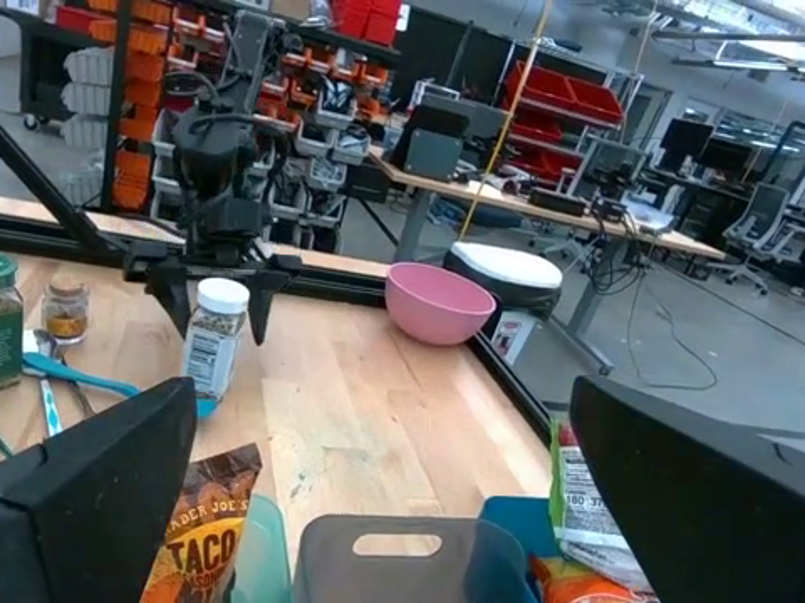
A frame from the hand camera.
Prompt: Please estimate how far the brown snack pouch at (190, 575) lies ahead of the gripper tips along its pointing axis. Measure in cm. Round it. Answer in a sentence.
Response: The remaining forward travel before the fingers are even with the brown snack pouch at (190, 575) is 11 cm.

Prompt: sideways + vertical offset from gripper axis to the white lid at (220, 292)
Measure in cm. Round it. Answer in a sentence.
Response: To center the white lid at (220, 292) on the tool axis, the gripper moves 10 cm left and 9 cm down.

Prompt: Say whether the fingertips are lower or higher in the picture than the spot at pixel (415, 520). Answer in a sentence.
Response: The fingertips are higher in the picture.

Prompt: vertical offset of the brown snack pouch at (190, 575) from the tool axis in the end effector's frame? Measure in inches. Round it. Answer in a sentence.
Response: In the tool frame, the vertical correction needed to align with the brown snack pouch at (190, 575) is 7 in down.

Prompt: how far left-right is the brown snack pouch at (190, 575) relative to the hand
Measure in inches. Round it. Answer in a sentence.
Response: Measured left/right from the fingertips, the brown snack pouch at (190, 575) sits 3 in left.

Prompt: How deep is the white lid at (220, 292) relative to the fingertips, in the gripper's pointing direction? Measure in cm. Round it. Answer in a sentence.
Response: Ignoring sideways offset, the white lid at (220, 292) is ahead of the fingertips along the approach axis by 32 cm.

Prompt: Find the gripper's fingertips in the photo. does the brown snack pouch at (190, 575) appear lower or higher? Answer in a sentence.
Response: In the photo, the brown snack pouch at (190, 575) appears lower than the gripper's fingertips.

